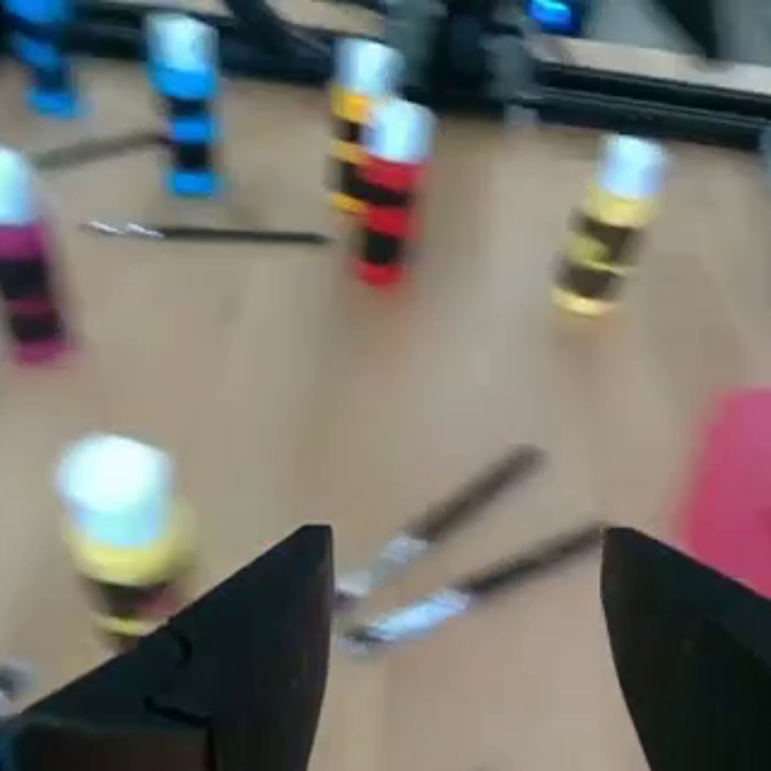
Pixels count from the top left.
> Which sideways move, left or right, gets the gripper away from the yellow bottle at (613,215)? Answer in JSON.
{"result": "left"}
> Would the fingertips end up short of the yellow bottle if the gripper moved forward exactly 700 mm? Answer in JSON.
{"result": false}
